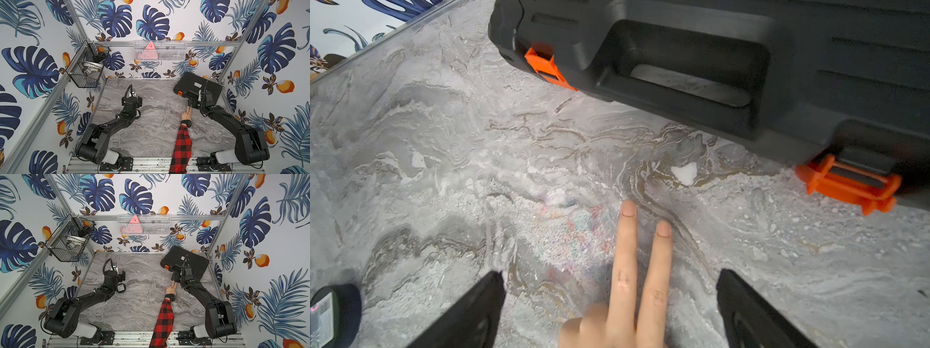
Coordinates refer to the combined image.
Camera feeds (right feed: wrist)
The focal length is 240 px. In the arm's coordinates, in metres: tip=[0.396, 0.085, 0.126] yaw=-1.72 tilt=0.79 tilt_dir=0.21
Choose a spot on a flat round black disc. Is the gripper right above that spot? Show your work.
Flat round black disc: at (330, 323)
Spot straight below the gripper: (652, 256)
Error right in the picture ≈ -0.393 m
Error up in the picture ≈ -0.094 m
Picture right, in the arm's axes = (cos(yaw), sin(yaw)) = (cos(-1.72), sin(-1.72)) = (-0.149, -0.989)
Picture up, in the arm's axes = (-sin(yaw), cos(yaw)) = (0.989, -0.149)
Move = error right × picture right + error up × picture up = -0.393 × (-0.149, -0.989) + (-0.094) × (0.989, -0.149) = (-0.034, 0.403) m
Goal = tip + move = (0.396, 0.085) + (-0.034, 0.403) = (0.362, 0.488) m
Distance to move = √((-0.034)² + 0.403²) = 0.404 m
Lined up (within 0.02 m)? 0.404 ≥ 0.02, so no
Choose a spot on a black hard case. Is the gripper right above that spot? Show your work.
Black hard case: at (724, 31)
Spot straight below the gripper: (652, 256)
Error right in the picture ≈ 0.057 m
Error up in the picture ≈ 0.128 m
Picture right, in the arm's axes = (cos(yaw), sin(yaw)) = (cos(-1.72), sin(-1.72)) = (-0.149, -0.989)
Picture up, in the arm's axes = (-sin(yaw), cos(yaw)) = (0.989, -0.149)
Move = error right × picture right + error up × picture up = 0.057 × (-0.149, -0.989) + 0.128 × (0.989, -0.149) = (0.118, -0.075) m
Goal = tip + move = (0.396, 0.085) + (0.118, -0.075) = (0.514, 0.010) m
Distance to move = √(0.118² + (-0.075)²) = 0.140 m
Lined up (within 0.02 m)? 0.140 ≥ 0.02, so no
